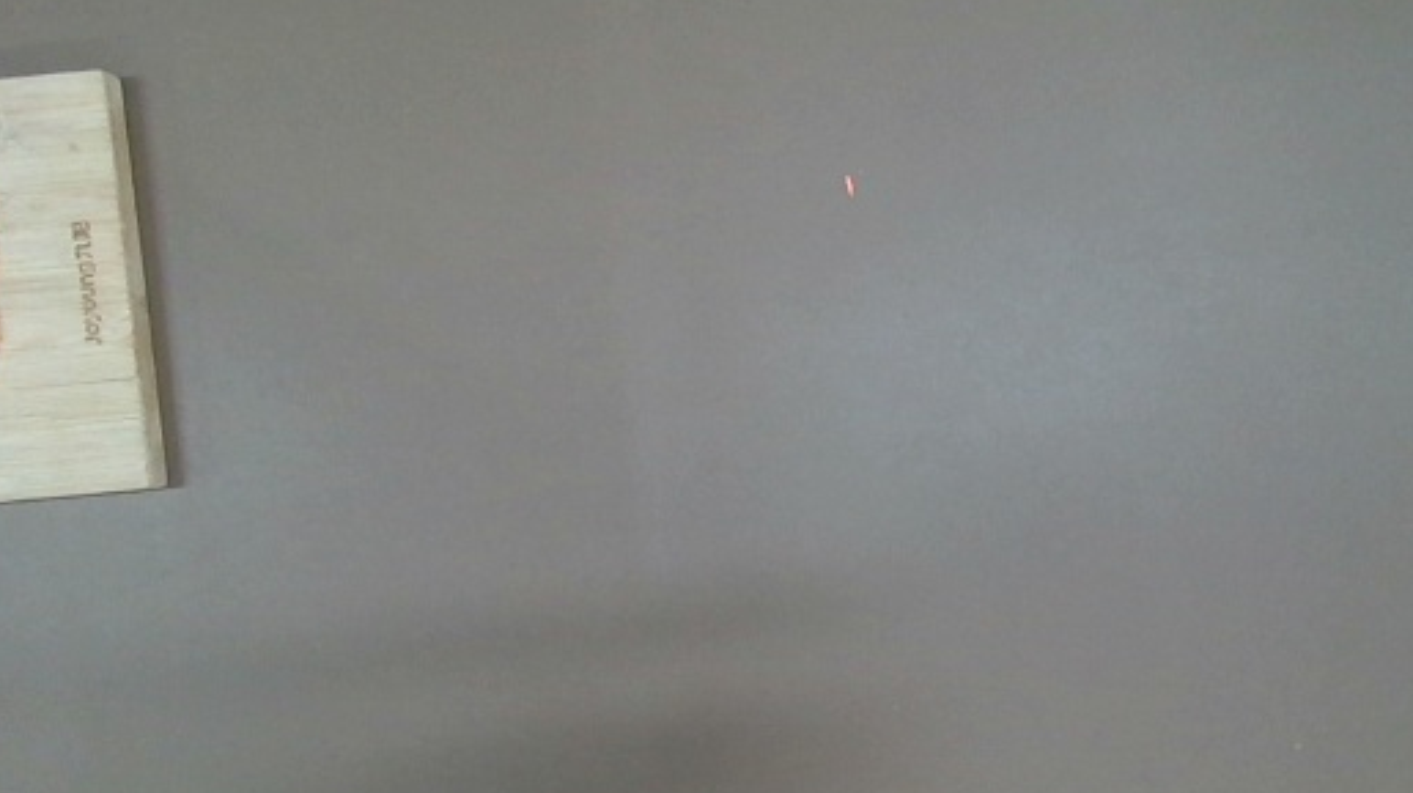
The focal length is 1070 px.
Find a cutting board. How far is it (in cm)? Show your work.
Position in the image: (39, 327)
Endpoints: (12, 80), (47, 496)
Apparent size = √((47 - 12)² + (496 - 80)²) = 417 px
True size ≈ 23.5 cm
Depth = focal length × true size / apparent size = 1070 × 23.5 / 417 = 60.3 cm
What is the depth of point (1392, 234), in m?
0.592
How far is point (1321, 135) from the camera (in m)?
0.590
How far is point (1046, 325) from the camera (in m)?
0.602
